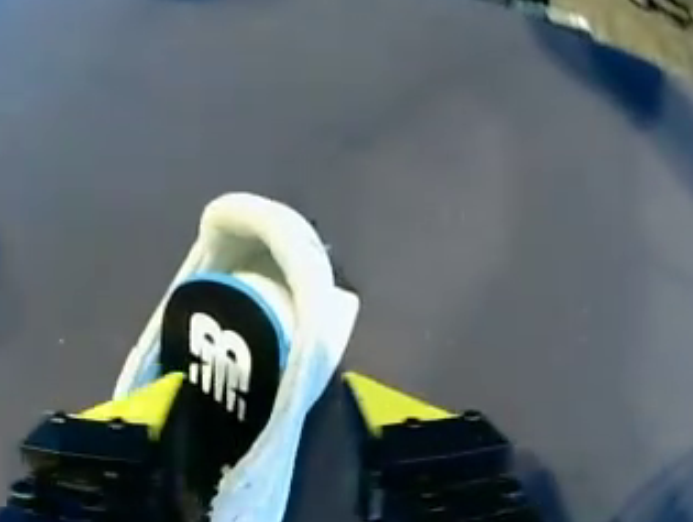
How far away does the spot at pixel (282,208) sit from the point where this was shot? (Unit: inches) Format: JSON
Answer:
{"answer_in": 7}
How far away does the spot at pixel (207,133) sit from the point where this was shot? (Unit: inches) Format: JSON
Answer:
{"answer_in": 13}
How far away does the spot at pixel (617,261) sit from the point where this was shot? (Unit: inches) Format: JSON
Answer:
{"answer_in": 12}
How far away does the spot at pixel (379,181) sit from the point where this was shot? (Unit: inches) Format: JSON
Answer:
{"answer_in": 13}
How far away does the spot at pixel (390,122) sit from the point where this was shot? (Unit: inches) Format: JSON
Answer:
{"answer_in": 13}
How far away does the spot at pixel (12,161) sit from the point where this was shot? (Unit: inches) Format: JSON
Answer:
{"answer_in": 13}
